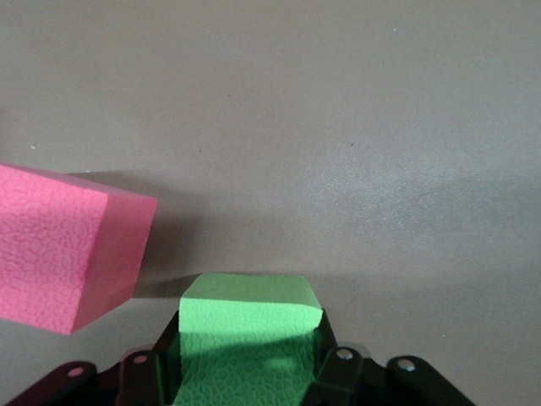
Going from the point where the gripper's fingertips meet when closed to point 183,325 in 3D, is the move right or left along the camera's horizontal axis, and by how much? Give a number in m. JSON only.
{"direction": "left", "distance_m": 0.025}

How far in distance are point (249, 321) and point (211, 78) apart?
0.461 ft

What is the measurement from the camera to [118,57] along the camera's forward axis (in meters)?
0.20

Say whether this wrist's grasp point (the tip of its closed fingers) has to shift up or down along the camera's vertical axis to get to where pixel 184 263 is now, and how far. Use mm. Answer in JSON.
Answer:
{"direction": "up", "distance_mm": 25}

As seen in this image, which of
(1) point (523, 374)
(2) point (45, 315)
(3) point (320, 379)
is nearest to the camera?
(3) point (320, 379)

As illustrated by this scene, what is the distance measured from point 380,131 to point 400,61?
4.5cm

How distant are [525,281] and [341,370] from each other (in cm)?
15.5

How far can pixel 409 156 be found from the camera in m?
0.19

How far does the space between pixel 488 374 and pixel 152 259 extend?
0.21 metres

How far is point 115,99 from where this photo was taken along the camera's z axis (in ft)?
0.64

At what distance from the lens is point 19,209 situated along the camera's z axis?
5.21 inches

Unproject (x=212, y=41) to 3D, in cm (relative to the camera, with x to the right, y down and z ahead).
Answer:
(-3.6, -9.8, 19.6)

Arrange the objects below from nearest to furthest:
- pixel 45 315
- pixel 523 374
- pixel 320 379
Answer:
pixel 320 379 → pixel 45 315 → pixel 523 374

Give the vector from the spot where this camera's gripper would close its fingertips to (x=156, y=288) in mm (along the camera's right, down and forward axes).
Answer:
(-57, -10, 26)

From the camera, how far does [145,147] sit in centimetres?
19.3

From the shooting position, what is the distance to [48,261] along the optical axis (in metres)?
0.13

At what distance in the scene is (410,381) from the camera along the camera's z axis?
0.10m

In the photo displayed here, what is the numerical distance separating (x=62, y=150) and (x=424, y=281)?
0.23 metres

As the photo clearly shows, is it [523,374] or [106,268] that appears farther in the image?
[523,374]

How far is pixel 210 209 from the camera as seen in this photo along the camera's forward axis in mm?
192

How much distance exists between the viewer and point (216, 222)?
192 millimetres

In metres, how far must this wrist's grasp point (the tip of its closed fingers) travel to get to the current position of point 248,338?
0.03

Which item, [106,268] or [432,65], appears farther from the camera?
[432,65]

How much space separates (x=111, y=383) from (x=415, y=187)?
0.18 meters

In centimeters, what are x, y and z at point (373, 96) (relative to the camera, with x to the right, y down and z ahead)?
(6.0, -6.4, 19.5)

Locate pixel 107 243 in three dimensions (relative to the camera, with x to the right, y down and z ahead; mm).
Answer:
(-73, 17, 145)

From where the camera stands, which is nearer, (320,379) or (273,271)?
(320,379)
